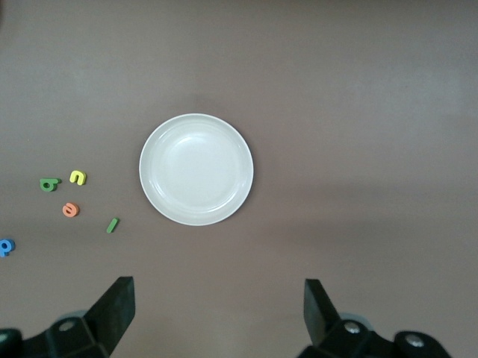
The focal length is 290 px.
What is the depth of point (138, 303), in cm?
57.7
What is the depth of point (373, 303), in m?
0.588
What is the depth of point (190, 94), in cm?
50.5
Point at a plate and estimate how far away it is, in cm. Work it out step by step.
Pixel: (196, 167)
Edges: (140, 169), (252, 169)
Apparent size = 252 - 140 = 112 px
Actual size: about 19.7 cm
Distance = focal length * actual size / apparent size = 290 * 19.7 / 112 = 51.0 cm
